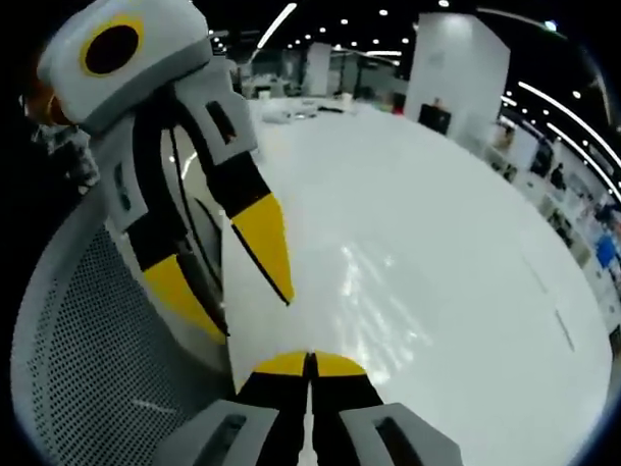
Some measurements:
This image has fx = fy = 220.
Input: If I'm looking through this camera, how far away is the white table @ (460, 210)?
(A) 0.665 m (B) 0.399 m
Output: B
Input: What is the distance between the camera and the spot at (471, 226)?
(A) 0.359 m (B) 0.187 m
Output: A
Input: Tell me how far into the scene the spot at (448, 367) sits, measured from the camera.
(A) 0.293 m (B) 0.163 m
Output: B
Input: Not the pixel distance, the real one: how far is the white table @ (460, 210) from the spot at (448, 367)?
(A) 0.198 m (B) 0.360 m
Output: B
